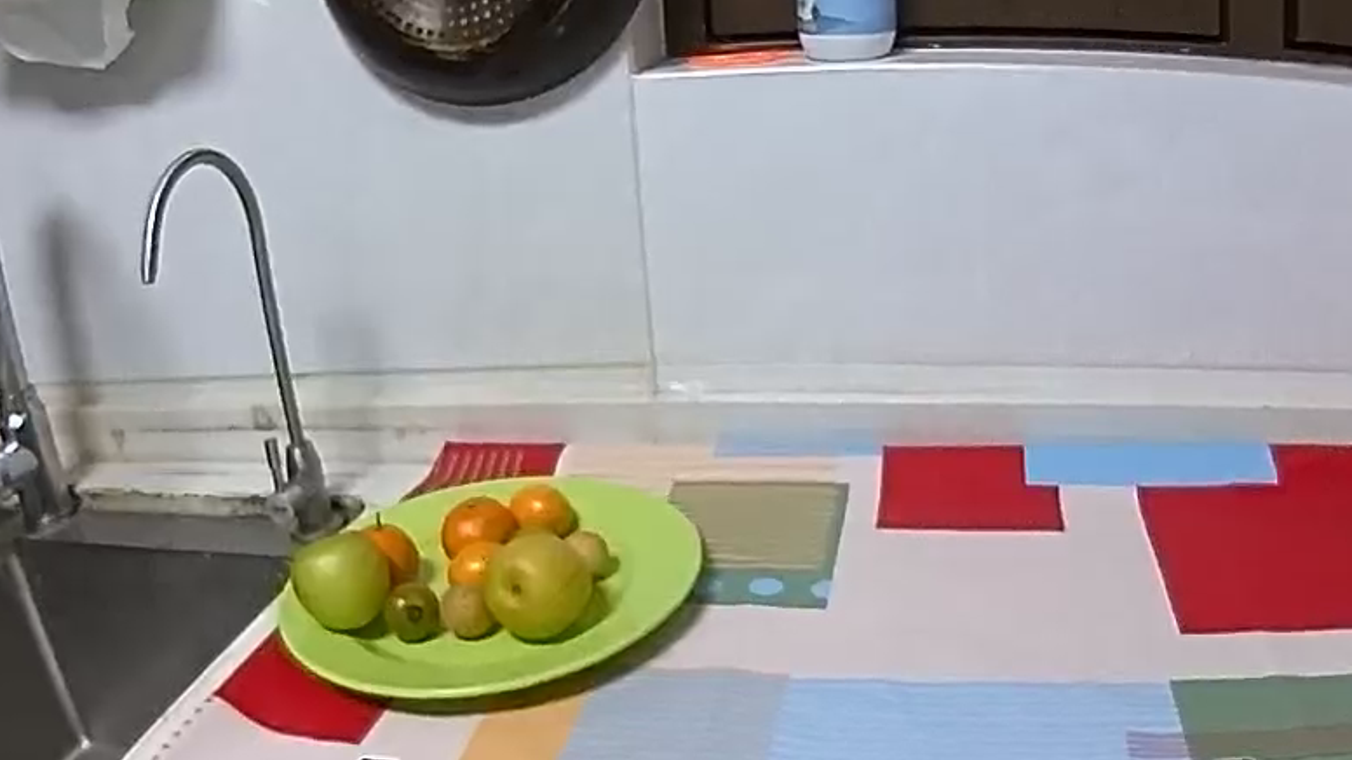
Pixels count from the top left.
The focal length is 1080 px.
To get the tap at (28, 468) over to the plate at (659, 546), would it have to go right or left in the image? Right
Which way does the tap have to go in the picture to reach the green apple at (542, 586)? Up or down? Down
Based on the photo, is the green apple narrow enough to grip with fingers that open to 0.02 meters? Nope
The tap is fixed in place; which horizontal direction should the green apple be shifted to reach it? Left
